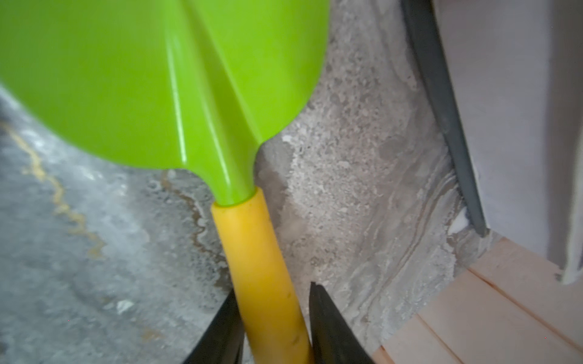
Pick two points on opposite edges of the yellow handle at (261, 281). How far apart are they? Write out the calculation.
Physical size ≈ 1.9 cm
Opposite edges: (234, 290), (289, 273)
Apparent size = √((289 - 234)² + (290 - 273)²) = 58 px
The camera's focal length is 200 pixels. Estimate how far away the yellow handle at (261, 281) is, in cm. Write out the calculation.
Distance = focal length × physical size / apparent size = 200 × 1.9 / 58 = 6.6 cm
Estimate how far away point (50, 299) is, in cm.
6.8
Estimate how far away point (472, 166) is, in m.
0.105
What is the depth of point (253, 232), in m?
0.065
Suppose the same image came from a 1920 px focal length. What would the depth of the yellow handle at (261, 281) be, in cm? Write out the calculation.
Distance = focal length × physical size / apparent size = 1920 × 1.9 / 58 = 62.9 cm
